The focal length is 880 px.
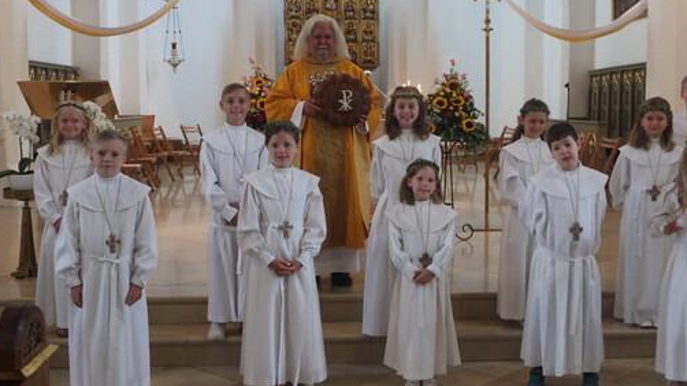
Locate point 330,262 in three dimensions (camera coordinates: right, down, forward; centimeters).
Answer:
(-10, 53, 665)

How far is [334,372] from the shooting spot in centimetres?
571

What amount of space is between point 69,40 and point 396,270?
42.4ft

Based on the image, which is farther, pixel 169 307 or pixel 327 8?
pixel 327 8

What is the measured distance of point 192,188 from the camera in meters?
15.1

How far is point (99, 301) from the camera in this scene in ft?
15.6

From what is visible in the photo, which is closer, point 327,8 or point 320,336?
point 320,336

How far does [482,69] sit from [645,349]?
54.3ft

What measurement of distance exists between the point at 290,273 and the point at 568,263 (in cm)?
164

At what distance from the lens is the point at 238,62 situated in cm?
2207

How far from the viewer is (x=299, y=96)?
656cm

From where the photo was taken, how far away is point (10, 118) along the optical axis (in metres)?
7.27

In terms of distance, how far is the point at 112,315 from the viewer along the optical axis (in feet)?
15.6

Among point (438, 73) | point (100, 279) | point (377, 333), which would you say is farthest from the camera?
point (438, 73)

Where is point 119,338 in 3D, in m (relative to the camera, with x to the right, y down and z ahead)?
(-1.21, 0.79, 4.78)

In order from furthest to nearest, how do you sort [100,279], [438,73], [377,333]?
[438,73] → [377,333] → [100,279]

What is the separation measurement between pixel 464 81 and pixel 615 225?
2993 millimetres

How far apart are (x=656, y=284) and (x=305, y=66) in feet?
9.74

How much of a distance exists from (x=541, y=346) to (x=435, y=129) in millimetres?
3342

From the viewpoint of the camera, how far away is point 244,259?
17.7 feet

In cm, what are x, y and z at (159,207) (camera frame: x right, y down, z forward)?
(-254, 20, 1219)

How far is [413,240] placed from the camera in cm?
527

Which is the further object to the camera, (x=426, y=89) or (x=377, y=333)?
(x=426, y=89)
